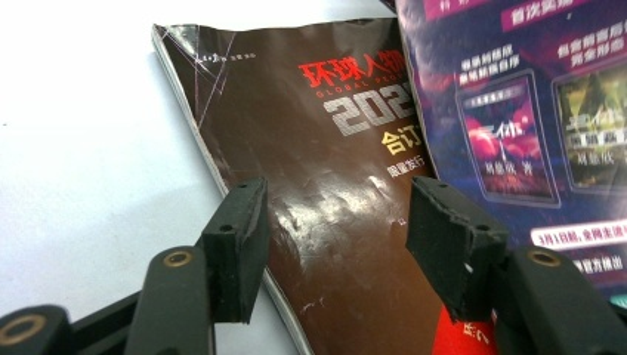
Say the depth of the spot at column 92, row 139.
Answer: 12.5 cm
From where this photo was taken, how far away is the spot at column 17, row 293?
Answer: 9.6 cm
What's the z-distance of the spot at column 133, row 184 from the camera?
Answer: 12.2 cm
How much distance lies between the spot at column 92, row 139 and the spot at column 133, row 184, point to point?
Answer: 2.6 cm
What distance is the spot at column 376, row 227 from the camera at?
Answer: 14.1 cm
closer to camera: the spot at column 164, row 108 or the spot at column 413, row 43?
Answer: The spot at column 164, row 108
